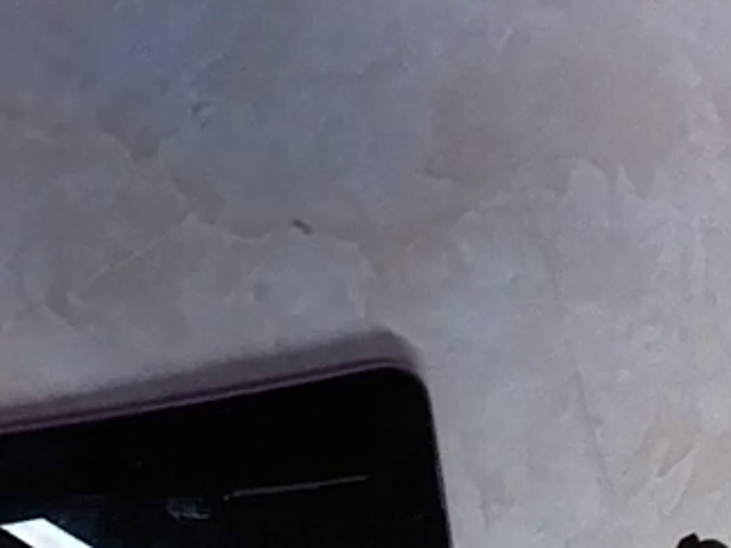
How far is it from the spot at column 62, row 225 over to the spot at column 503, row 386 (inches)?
4.9

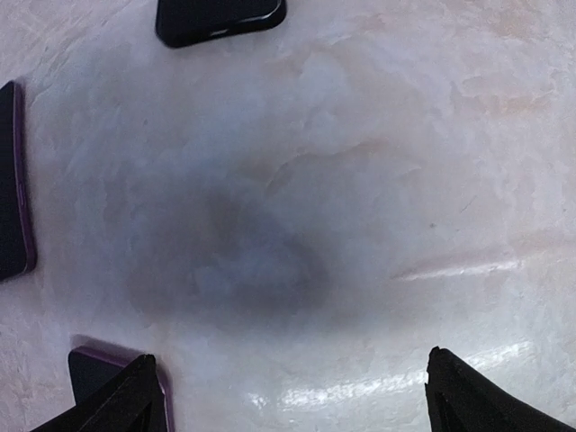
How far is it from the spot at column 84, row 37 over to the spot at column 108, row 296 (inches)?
7.0

